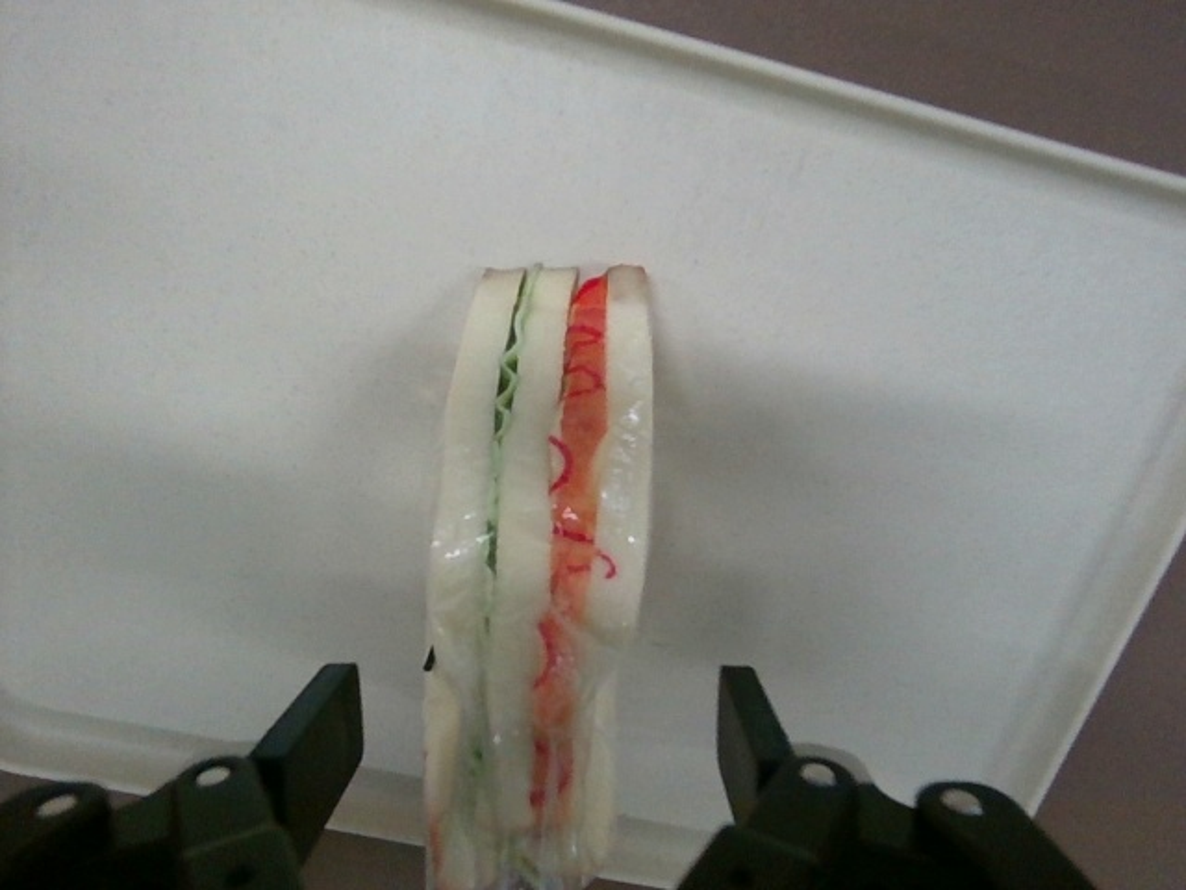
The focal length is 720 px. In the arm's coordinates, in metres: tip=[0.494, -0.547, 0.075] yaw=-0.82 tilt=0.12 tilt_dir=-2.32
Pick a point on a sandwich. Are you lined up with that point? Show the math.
Sandwich: at (540, 575)
Where the gripper would land: (544, 684)
Offset right in the picture: about 0.000 m
Offset up in the picture: about 0.027 m
Picture right, in the arm's axes = (cos(yaw), sin(yaw)) = (cos(-0.82), sin(-0.82)) = (0.682, -0.731)
Picture up, in the arm's axes = (-sin(yaw), cos(yaw)) = (0.731, 0.682)
Move = offset right * picture right + offset up * picture up = 0.000 * (0.682, -0.731) + 0.027 * (0.731, 0.682) = (0.020, 0.018) m
Goal = tip + move = (0.494, -0.547) + (0.020, 0.018) = (0.514, -0.529) m
Length of the move = sqrt(0.020^2 + 0.018^2) = 0.027 m
Lined up (within 0.02 m)? 0.027 >= 0.02, so no
